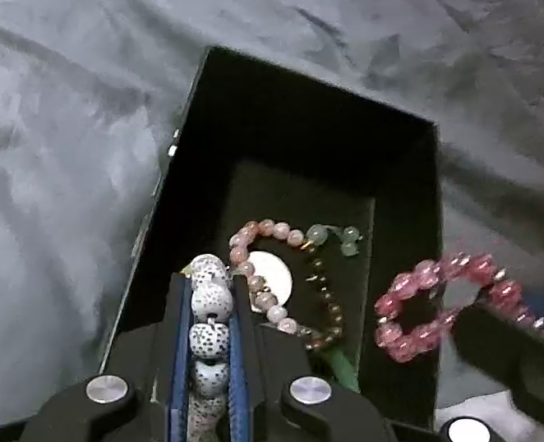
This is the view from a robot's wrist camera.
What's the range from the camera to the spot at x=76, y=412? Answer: I'd estimate 2.8 in.
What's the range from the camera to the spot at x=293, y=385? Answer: I'd estimate 3.3 in.
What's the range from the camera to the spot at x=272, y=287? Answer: I'd estimate 9.4 in.
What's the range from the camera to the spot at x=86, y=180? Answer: I'd estimate 8.6 in.
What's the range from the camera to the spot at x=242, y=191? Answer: I'd estimate 10.4 in.
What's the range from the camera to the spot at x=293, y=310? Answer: I'd estimate 9.5 in.
